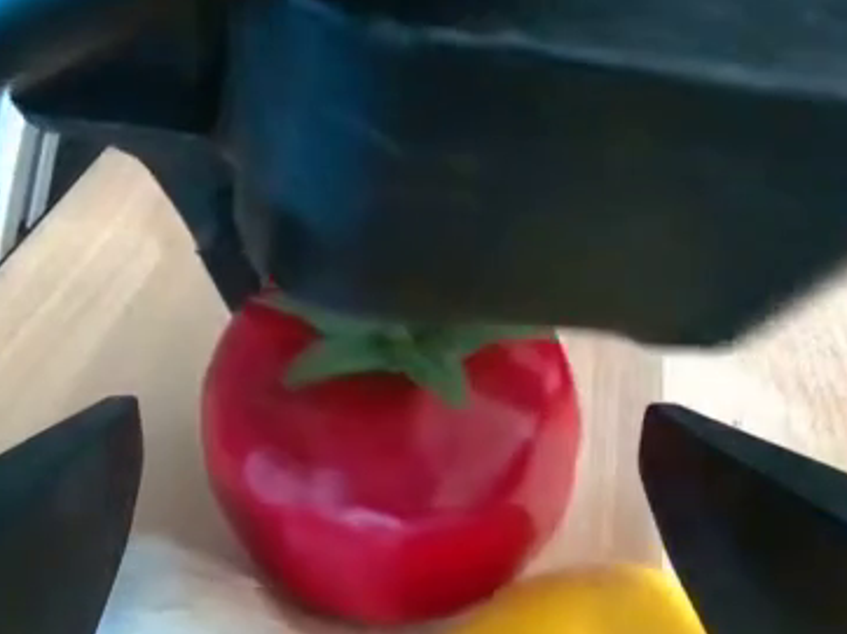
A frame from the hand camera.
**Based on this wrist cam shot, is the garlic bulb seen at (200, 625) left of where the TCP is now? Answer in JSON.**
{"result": true}

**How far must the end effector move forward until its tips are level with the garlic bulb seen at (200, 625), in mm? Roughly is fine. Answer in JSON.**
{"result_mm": 18}

